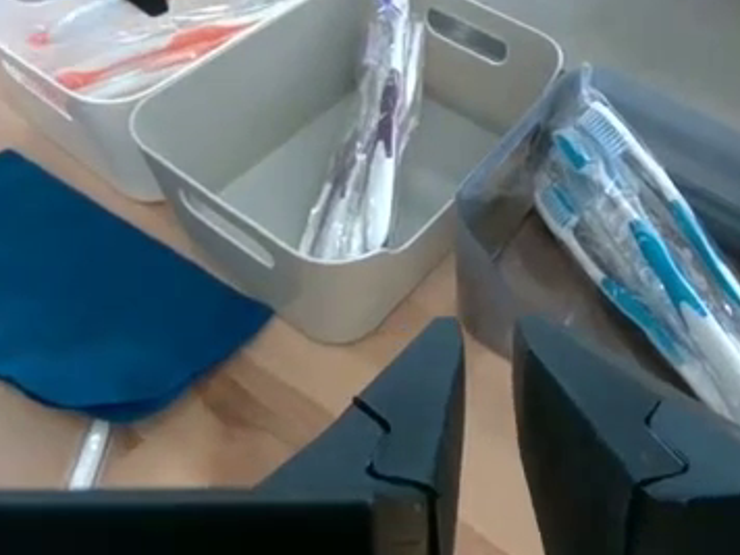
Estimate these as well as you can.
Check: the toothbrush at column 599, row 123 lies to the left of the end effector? No
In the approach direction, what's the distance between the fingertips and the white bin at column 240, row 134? 27.3 centimeters
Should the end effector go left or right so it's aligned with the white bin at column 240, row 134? Left
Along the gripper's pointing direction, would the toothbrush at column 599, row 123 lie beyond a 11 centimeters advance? Yes
